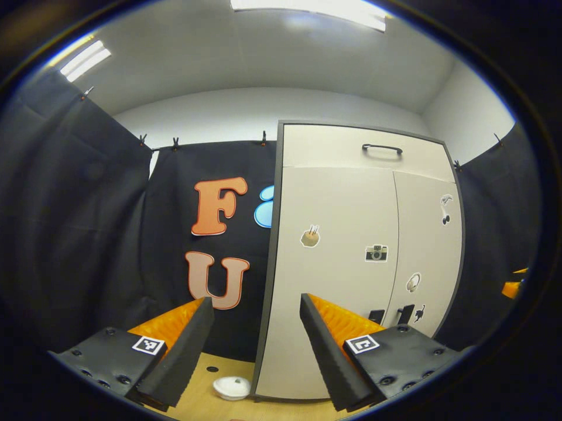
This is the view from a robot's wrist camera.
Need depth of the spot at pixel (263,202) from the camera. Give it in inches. Around 32.7 in
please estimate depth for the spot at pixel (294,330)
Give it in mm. Around 331 mm
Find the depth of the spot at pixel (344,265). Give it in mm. Around 365 mm
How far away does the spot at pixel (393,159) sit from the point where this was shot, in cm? Around 41.3 cm
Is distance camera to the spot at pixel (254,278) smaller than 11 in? No
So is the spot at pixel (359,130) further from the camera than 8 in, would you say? Yes
